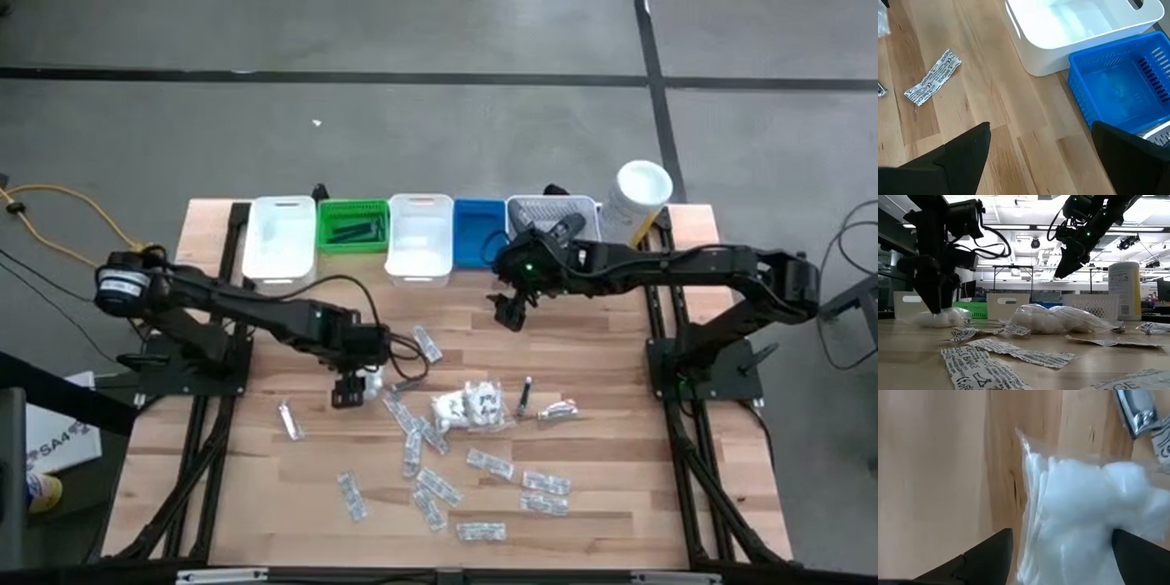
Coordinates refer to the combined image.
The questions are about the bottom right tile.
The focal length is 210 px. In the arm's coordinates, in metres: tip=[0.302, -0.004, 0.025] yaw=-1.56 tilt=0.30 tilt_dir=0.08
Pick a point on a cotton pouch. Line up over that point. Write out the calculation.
Cotton pouch: at (1085, 527)
Where the gripper would land: (1064, 541)
Gap right in the image ~ 0.010 m
Gap up in the image ~ 0.009 m
Image right, in the arm's axes = (cos(yaw), sin(yaw)) = (cos(-1.56), sin(-1.56)) = (0.011, -1.000)
Image up, in the arm's axes = (-sin(yaw), cos(yaw)) = (1.000, 0.011)
Move = gap right * image right + gap up * image up = 0.010 * (0.011, -1.000) + 0.009 * (1.000, 0.011) = (0.009, -0.010) m
New position = tip + move = (0.302, -0.004) + (0.009, -0.010) = (0.311, -0.014) m
Length of the move = sqrt(0.009**2 + (-0.010)**2) = 0.013 m
Lined up to begin with (within 0.02 m)? 0.013 < 0.02, so yes
